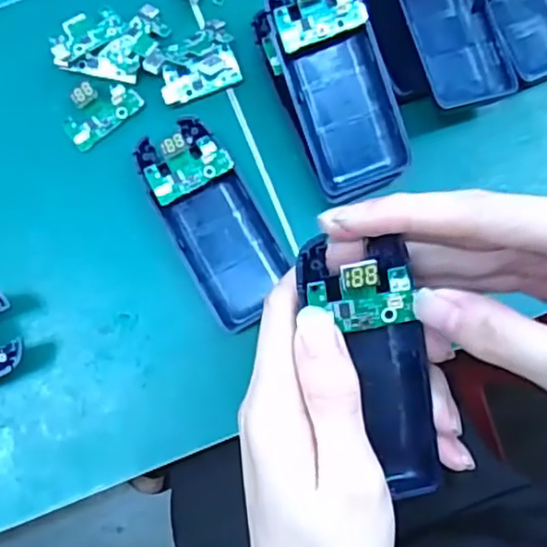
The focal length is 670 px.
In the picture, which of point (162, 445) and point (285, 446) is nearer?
point (285, 446)

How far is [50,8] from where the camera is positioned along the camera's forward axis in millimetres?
347

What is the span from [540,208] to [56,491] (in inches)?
9.86

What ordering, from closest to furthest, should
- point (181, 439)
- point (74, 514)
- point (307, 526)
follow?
point (307, 526)
point (181, 439)
point (74, 514)

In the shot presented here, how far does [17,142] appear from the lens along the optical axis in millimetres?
341

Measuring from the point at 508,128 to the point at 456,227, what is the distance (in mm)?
165

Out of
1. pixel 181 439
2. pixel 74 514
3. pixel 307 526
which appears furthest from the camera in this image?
pixel 74 514

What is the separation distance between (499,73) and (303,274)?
0.17 m

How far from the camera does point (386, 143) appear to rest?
1.075 feet

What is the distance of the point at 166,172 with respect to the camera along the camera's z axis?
12.79 inches

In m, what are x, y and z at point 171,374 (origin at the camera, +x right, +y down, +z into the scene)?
(-0.050, 0.049, 0.323)

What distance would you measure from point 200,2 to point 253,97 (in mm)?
57

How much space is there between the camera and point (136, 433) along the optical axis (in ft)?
1.06

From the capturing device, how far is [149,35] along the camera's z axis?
34.2cm

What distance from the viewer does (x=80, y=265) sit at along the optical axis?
0.33m

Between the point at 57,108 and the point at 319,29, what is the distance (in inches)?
5.38

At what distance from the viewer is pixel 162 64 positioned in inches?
13.33

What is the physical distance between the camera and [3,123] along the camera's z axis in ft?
1.12

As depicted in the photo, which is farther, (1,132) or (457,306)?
(1,132)

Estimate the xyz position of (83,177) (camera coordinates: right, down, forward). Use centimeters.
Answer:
(-9.5, -4.8, 33.7)

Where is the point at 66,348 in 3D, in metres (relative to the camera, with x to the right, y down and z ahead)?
(-0.102, 0.037, 0.328)

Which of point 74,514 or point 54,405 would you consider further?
point 74,514

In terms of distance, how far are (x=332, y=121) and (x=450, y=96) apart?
0.06 metres
